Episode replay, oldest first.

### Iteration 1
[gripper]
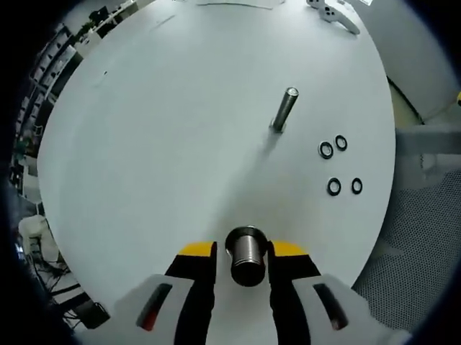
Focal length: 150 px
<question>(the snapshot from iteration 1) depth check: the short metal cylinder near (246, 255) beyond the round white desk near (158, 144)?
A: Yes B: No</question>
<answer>B</answer>
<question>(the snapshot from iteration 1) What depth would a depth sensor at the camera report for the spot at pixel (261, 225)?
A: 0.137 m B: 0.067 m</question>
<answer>A</answer>

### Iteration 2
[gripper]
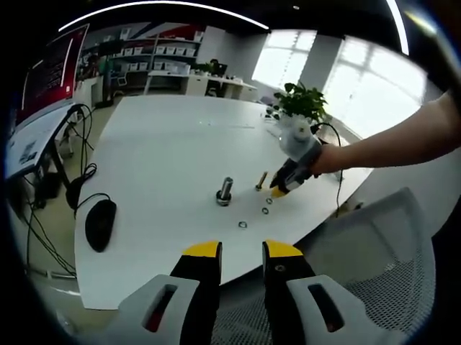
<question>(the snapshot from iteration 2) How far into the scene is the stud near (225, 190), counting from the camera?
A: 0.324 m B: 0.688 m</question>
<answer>A</answer>
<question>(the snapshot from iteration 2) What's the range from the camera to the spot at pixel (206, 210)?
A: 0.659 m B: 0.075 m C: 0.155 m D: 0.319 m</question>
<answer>D</answer>

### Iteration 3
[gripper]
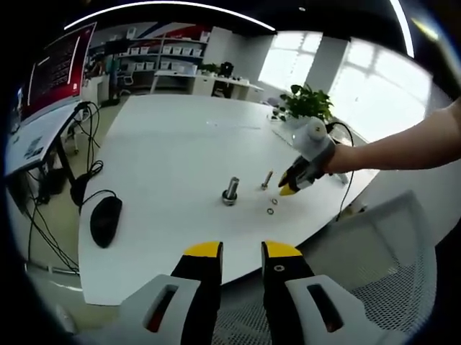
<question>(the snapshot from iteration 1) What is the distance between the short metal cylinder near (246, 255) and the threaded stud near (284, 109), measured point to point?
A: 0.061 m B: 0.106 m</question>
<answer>B</answer>
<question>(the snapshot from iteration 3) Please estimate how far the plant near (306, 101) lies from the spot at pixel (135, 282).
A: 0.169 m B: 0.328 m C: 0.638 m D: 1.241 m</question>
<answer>D</answer>
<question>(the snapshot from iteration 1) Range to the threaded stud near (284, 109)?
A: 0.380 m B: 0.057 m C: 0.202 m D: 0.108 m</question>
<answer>D</answer>
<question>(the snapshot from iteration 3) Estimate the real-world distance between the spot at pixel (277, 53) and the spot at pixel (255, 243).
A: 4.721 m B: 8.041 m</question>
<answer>A</answer>
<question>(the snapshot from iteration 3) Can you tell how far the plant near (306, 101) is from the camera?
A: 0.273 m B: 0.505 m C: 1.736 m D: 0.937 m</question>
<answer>D</answer>
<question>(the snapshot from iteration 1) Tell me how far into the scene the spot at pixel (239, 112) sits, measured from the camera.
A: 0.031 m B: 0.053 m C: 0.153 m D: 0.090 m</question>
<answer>C</answer>
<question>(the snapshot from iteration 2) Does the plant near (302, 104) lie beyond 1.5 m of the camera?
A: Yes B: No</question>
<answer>B</answer>
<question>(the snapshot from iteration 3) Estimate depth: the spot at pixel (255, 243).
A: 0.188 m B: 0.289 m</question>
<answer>B</answer>
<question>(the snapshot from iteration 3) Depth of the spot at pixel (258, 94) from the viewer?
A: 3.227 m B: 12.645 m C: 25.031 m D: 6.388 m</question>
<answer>A</answer>
